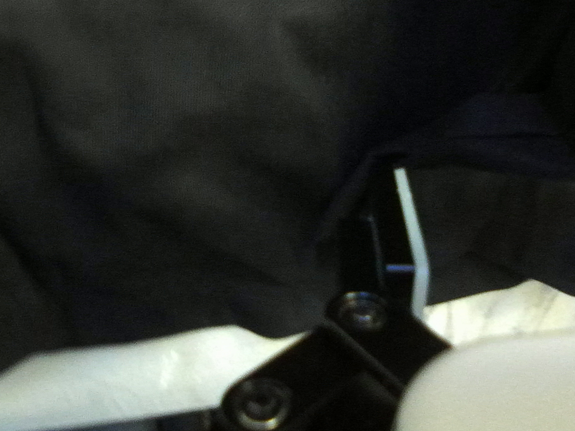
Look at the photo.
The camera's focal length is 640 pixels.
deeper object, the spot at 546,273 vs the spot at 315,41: The spot at 546,273.
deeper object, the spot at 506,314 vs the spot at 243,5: The spot at 506,314.
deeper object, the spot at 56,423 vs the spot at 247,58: The spot at 56,423.
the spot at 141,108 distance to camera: 18 cm.
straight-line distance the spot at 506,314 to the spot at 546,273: 5 cm.
